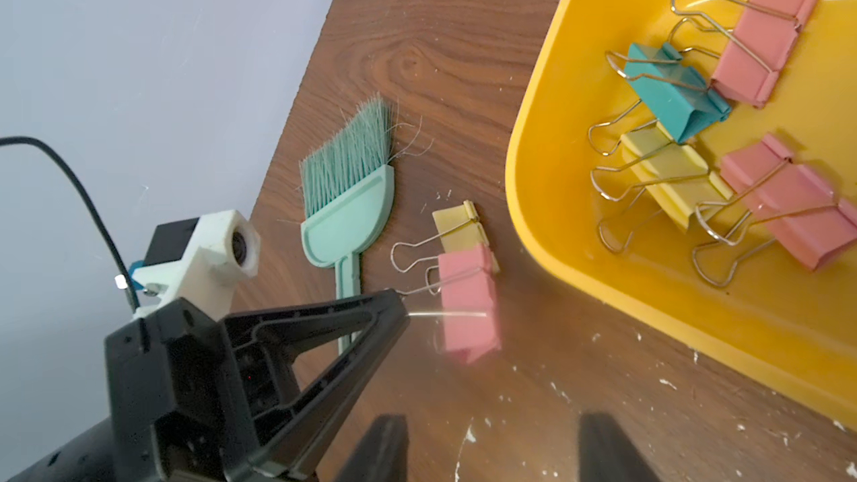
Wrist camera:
the pink binder clip seen at (468, 302) distance from viewpoint = 26.6 cm
TCP approach distance the yellow binder clip seen at (458, 221) = 19.6 cm
the teal hand brush seen at (348, 197) left-right relation to gripper = Left
left/right shift for the yellow binder clip seen at (458, 221) = Left: 0.9 cm
